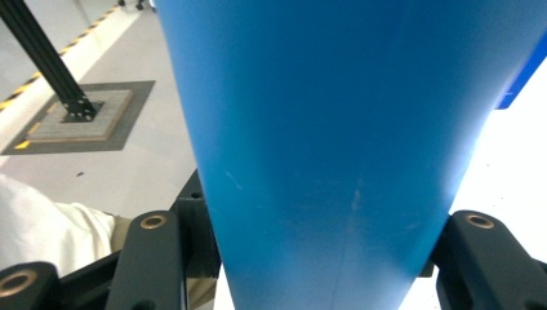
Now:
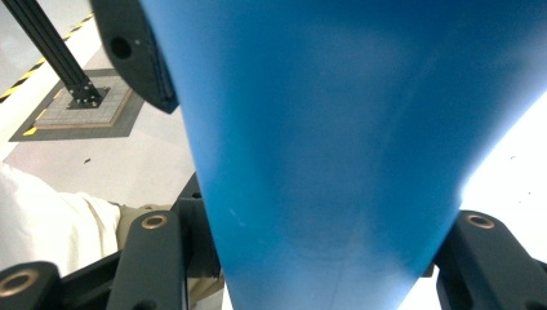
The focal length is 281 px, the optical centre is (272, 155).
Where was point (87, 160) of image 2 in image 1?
[80, 174]
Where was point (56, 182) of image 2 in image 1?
[47, 196]
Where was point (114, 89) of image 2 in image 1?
[108, 103]
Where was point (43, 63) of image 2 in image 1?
[38, 78]
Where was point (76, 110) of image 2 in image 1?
[70, 124]
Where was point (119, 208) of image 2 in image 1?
[113, 218]
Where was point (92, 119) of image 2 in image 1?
[86, 133]
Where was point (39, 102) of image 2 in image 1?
[32, 116]
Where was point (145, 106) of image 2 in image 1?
[139, 120]
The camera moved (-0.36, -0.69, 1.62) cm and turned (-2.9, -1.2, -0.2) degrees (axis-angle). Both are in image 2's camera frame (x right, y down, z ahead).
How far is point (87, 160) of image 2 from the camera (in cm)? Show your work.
In image 1: (80, 174)
Lens distortion: small
Corrected for the turn = (80, 174) rotated by (2.9, 1.2, 0.2) degrees = (89, 159)
Disparity in x = 89 − 87 = 2 px, too small to triangulate
Depth ≈ 129.5 cm
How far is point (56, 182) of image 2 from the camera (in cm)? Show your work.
In image 1: (47, 196)
Lens distortion: small
Corrected for the turn = (47, 196) rotated by (2.9, 1.2, 0.2) degrees = (58, 180)
Disparity in x = 58 − 56 = 2 px, too small to triangulate
Depth ≈ 122.4 cm
